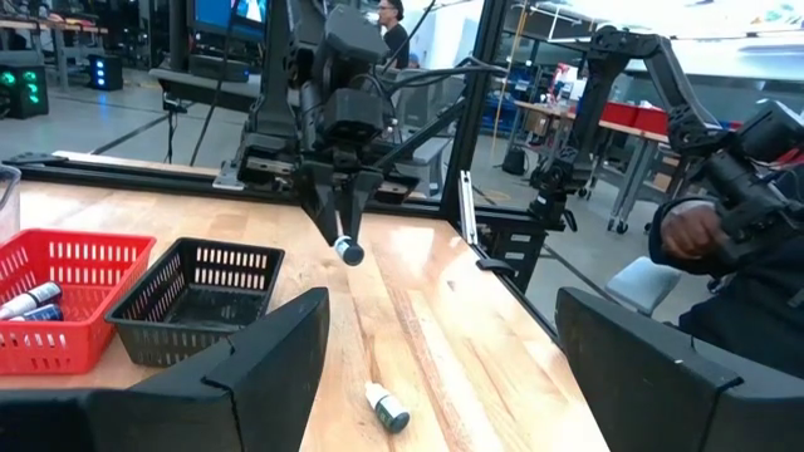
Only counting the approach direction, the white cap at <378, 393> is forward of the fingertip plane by 17 centimetres.
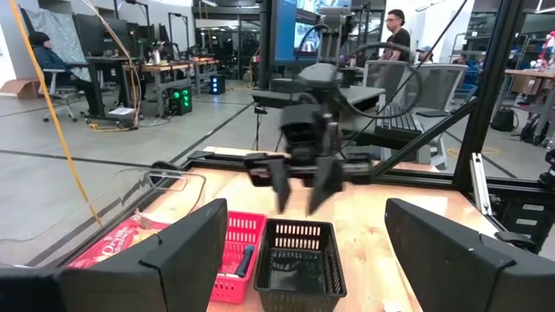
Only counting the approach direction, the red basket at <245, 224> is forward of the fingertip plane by 32 centimetres.
